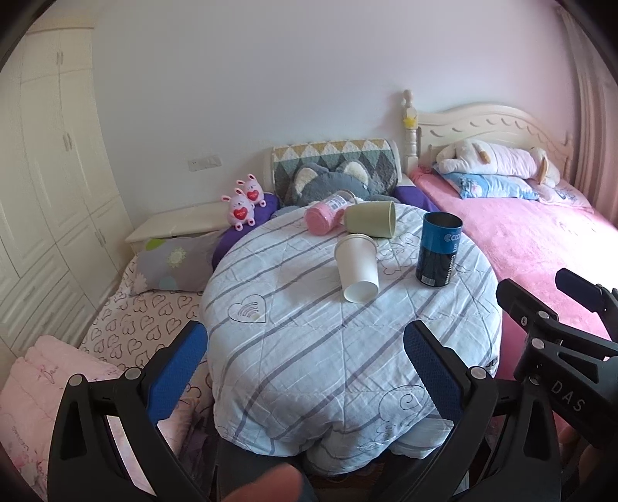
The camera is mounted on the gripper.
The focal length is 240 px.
[request] A sideways reach starts at the dark blue cup @ (438, 250) and ends at the pink cup @ (325, 217). Which image direction is that, left or right?
[reply] Left.
[request] Which vertical rule-of-thirds line is the dark blue cup @ (438, 250) nearer to: left or right?
[reply] Right.
